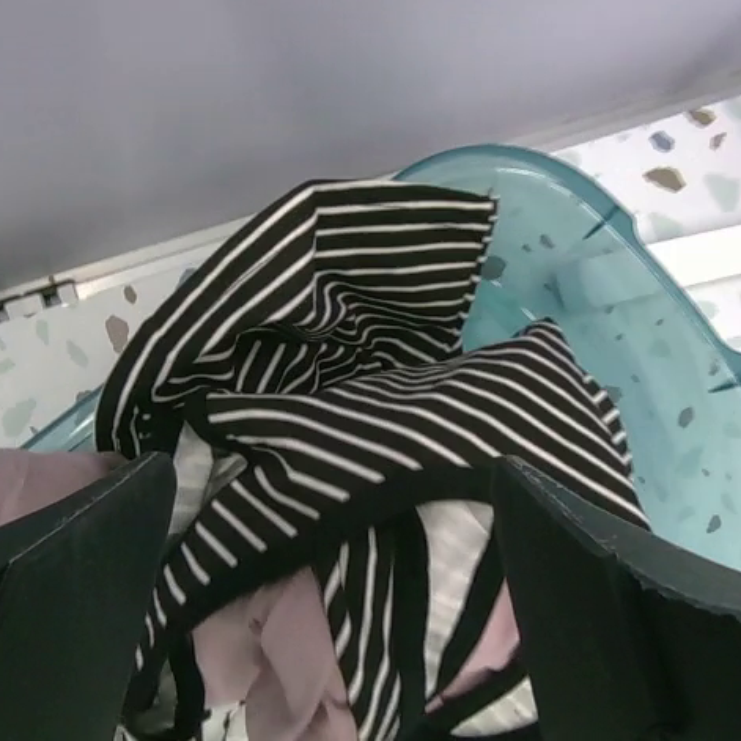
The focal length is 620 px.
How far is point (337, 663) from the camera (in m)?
0.182
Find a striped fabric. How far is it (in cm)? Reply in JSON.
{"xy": [304, 351], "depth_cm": 27.1}
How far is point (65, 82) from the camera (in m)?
0.231
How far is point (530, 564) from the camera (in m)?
0.114
